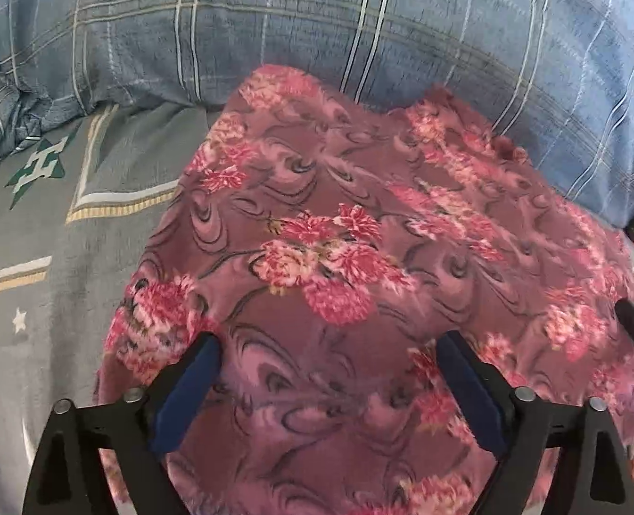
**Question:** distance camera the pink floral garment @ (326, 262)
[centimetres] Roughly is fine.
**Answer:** 13 centimeters.

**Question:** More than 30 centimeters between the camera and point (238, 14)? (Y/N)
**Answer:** N.

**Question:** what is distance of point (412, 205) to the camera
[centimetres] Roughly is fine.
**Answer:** 16 centimeters.

